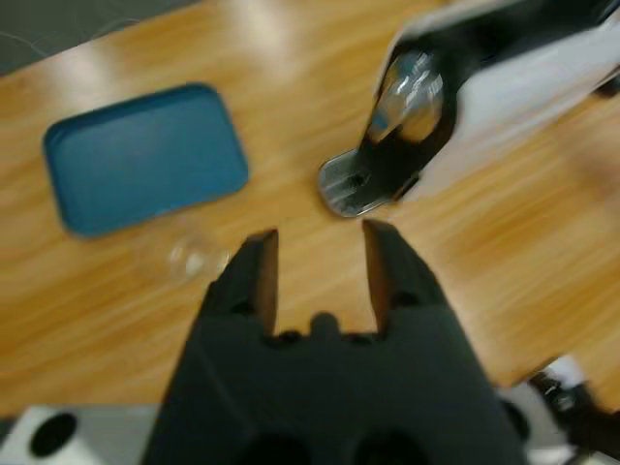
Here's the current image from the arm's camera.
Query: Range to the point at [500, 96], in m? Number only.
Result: 0.203
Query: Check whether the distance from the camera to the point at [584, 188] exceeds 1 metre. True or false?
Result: false
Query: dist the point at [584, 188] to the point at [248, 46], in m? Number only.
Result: 0.546
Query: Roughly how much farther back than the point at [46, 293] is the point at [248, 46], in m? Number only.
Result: 0.083
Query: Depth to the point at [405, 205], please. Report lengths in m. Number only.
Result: 0.398
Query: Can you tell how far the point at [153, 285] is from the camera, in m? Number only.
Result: 0.352
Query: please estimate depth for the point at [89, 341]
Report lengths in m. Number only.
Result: 0.335
